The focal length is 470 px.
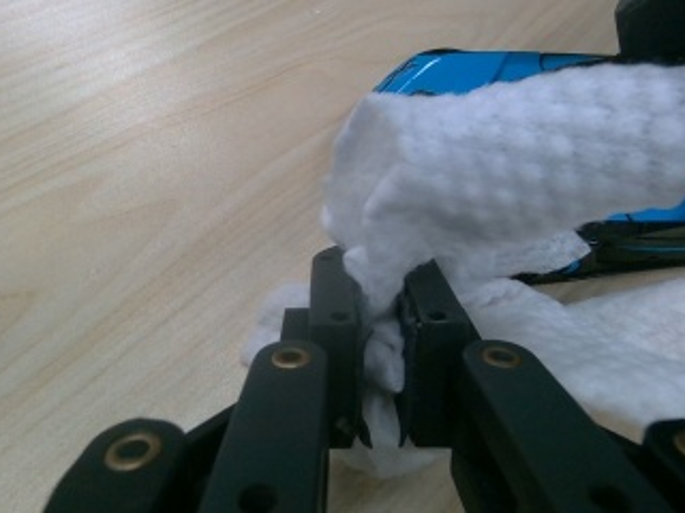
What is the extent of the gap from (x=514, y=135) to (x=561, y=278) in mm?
62

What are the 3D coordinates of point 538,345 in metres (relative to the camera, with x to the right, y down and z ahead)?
(0.037, 0.017, 0.088)

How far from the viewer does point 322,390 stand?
5.4 cm

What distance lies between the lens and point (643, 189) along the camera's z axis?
0.069 meters

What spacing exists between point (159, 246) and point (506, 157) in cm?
8.9

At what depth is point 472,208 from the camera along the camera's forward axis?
0.073 metres

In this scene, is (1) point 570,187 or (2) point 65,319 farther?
(2) point 65,319

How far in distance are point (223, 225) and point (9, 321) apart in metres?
0.055

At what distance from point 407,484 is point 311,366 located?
4.9cm

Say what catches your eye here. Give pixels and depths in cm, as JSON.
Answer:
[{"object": "crumpled white wipe", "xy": [514, 150], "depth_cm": 6.7}]

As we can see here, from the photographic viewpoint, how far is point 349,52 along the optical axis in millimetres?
168

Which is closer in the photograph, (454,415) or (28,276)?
(454,415)

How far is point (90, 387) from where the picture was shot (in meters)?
0.100

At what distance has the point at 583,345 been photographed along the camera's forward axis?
0.089m

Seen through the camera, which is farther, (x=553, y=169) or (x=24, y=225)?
(x=24, y=225)

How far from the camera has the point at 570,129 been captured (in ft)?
0.218

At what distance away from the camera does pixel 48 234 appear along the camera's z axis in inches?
4.69

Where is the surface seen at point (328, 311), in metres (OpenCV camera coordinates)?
(-0.002, 0.008, 0.070)
